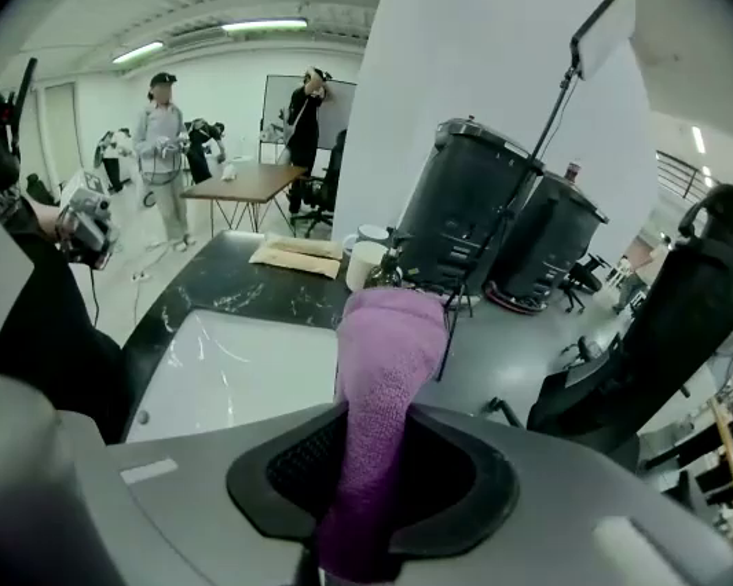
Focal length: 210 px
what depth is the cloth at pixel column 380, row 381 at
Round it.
It's 10 cm away.
